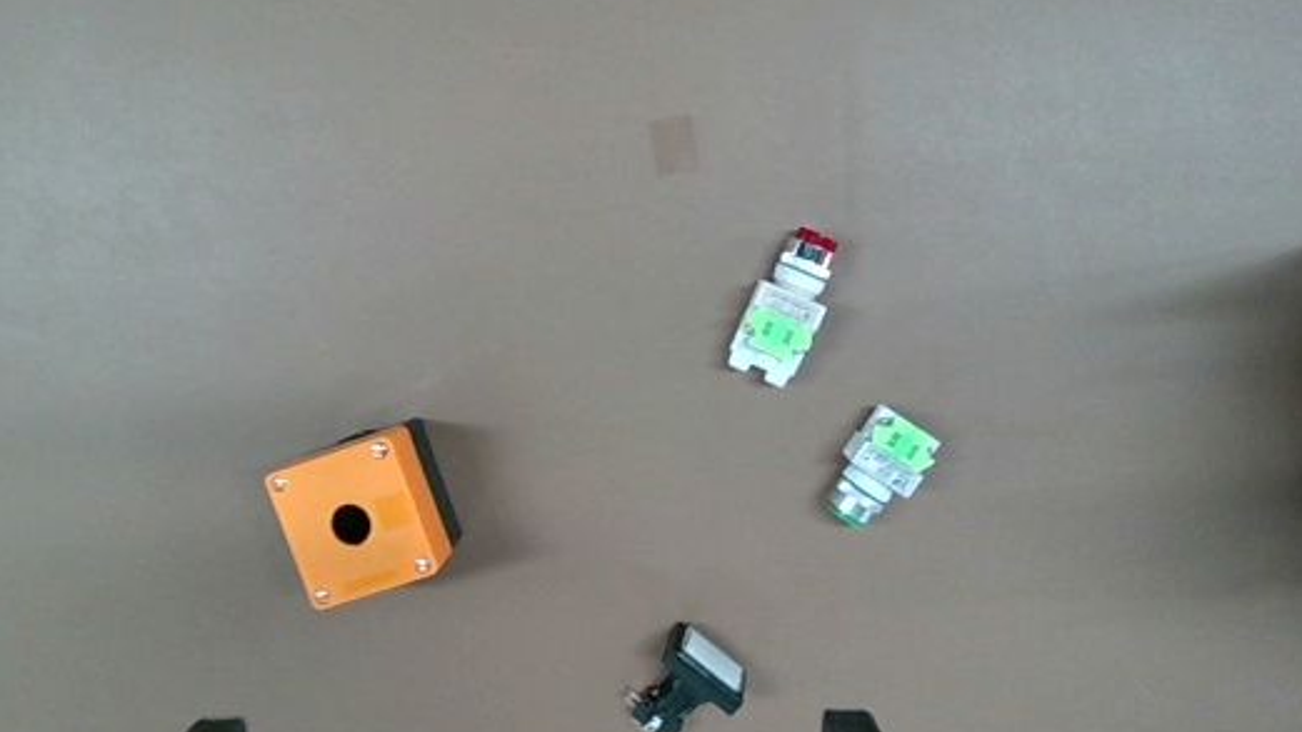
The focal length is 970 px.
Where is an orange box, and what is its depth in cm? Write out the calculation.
Location: (363, 508)
Edges: (341, 443), (391, 587)
Span in the image = √((391 - 341)² + (587 - 443)²) = 152 px
Real span ≈ 7.9 cm
Depth = focal length · real span / span in the image = 970 · 7.9 / 152 = 50.4 cm
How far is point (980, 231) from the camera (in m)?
0.522
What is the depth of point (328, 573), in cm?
50.4
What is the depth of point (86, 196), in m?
0.551
